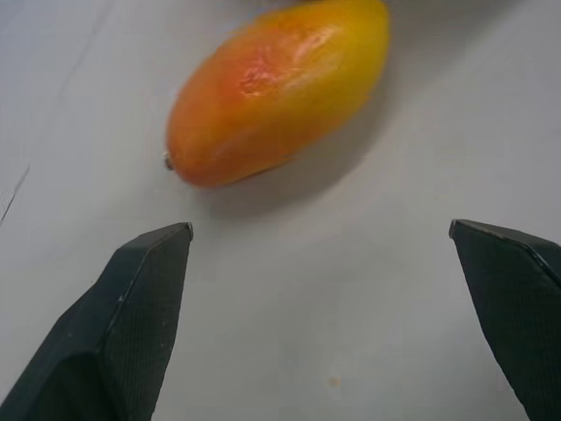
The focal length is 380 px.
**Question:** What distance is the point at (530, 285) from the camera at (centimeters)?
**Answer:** about 7.0 centimeters

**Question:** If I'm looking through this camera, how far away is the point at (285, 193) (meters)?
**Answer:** about 0.180 meters

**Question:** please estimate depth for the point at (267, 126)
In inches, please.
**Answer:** about 5.7 inches

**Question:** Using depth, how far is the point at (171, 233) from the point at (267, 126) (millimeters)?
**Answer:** about 71 millimeters

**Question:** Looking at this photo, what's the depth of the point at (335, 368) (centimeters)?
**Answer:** about 15.0 centimeters

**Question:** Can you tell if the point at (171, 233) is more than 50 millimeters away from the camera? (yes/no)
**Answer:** yes

